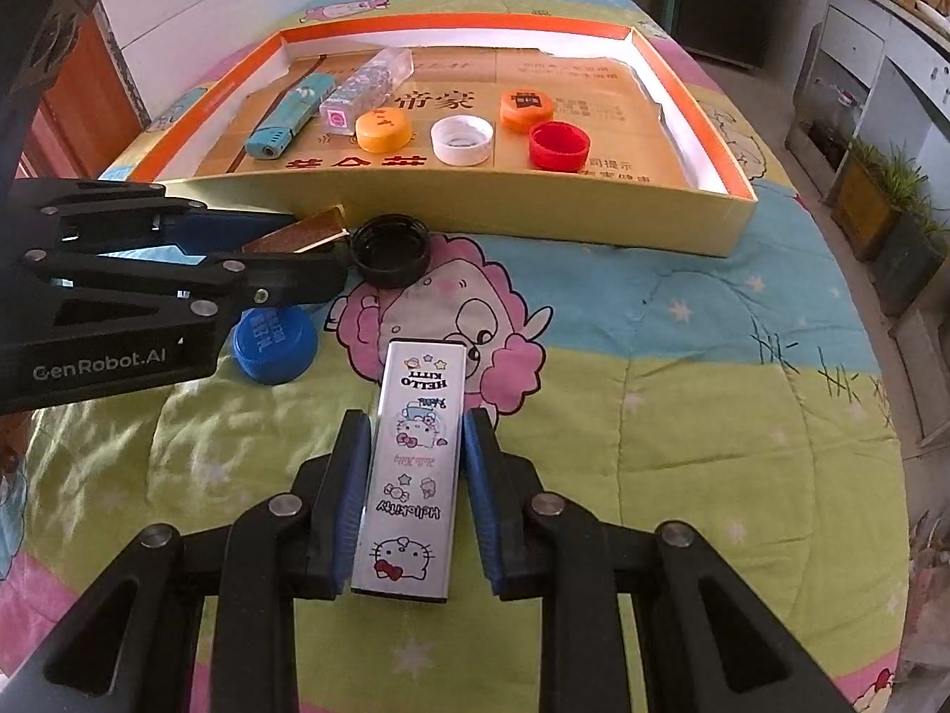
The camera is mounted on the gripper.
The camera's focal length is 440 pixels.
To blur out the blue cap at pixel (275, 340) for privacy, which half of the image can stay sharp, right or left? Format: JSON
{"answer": "right"}
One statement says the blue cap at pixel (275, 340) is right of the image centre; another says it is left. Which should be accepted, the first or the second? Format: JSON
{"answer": "the second"}
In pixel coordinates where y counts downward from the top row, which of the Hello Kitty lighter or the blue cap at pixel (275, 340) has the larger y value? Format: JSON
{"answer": "the Hello Kitty lighter"}
